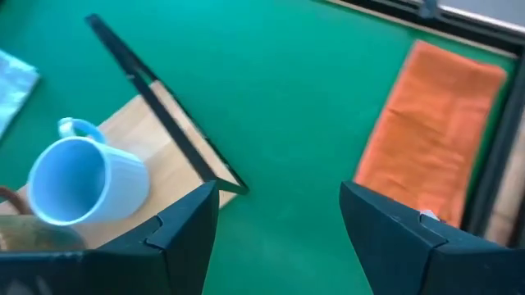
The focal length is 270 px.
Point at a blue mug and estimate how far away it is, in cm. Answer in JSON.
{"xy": [82, 182], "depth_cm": 31.6}
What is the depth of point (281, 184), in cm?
37.7
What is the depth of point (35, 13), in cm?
51.2
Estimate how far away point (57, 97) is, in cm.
46.2
